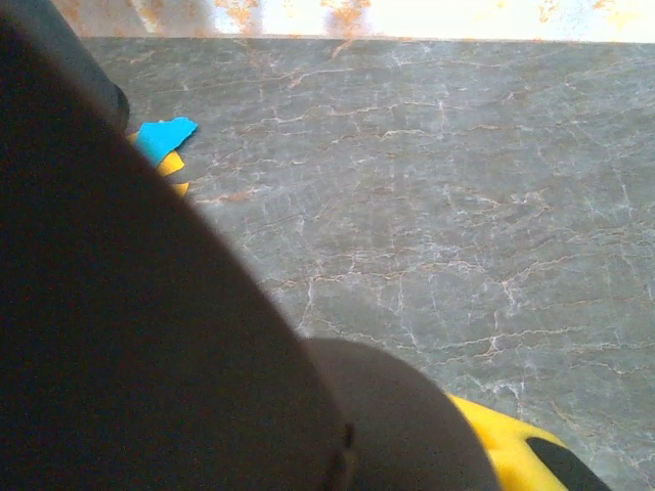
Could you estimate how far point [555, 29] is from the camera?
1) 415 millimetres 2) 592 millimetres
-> 1
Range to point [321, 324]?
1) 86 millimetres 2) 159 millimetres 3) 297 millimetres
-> 3
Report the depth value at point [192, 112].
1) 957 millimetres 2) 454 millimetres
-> 2
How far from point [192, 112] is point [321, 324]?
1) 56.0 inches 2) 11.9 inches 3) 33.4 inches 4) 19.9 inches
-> 2
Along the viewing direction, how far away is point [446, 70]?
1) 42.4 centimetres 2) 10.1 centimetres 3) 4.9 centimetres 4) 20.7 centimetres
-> 1
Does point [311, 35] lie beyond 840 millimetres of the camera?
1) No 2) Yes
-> 1
